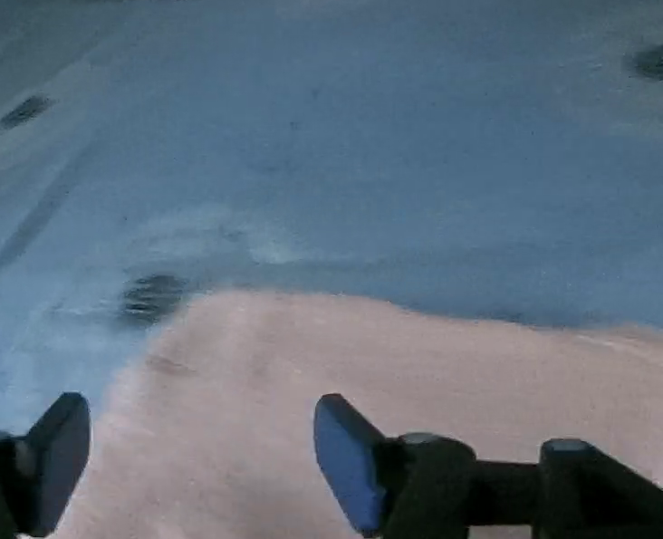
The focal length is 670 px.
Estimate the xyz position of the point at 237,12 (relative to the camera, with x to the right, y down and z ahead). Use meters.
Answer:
(-0.091, -0.268, 0.663)

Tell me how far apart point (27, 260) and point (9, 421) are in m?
0.149

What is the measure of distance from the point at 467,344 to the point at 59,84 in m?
0.586

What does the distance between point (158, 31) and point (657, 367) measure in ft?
2.063

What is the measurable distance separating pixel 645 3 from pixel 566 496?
1.659 feet

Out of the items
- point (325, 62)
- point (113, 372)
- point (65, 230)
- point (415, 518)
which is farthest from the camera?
point (325, 62)

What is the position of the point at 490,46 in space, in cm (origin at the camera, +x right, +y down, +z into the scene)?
(12.3, -16.3, 47.7)

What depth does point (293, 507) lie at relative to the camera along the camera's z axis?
0.789ft

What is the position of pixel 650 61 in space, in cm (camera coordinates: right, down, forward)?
(22.7, -13.9, 41.6)

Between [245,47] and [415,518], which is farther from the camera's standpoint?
[245,47]

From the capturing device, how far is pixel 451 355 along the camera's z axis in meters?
0.273

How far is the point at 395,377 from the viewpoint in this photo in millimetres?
274

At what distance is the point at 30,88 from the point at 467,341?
63.0 centimetres

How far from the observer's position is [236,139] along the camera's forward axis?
1.586 feet

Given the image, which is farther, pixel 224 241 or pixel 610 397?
pixel 224 241

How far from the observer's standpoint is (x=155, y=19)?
734 mm

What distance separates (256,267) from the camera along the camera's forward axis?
1.231ft

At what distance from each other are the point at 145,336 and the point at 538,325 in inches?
8.07

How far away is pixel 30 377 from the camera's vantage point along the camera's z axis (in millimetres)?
358

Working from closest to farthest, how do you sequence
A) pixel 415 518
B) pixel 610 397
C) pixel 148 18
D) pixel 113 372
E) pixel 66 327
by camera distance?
pixel 415 518 → pixel 610 397 → pixel 113 372 → pixel 66 327 → pixel 148 18

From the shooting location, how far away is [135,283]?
39.3cm

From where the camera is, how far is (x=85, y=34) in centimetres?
76.8

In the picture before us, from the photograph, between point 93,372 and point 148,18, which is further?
point 148,18
